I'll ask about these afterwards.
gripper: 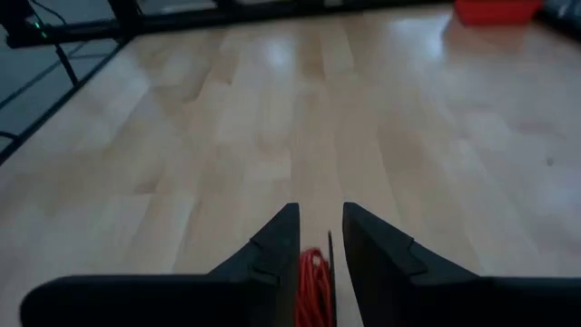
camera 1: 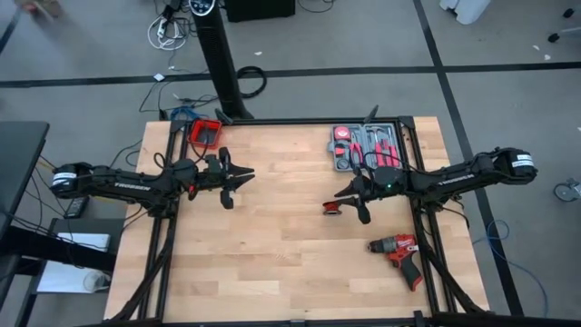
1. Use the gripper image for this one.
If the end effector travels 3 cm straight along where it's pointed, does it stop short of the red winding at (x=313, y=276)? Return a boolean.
true
